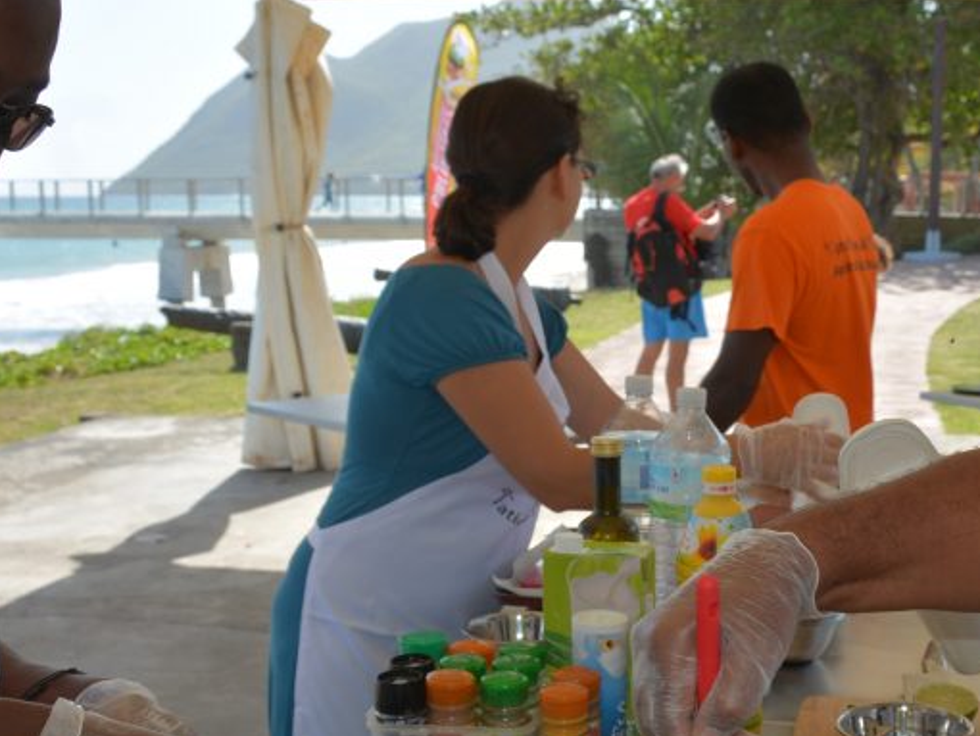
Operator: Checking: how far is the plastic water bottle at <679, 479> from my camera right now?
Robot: 162.1 centimeters, roughly.
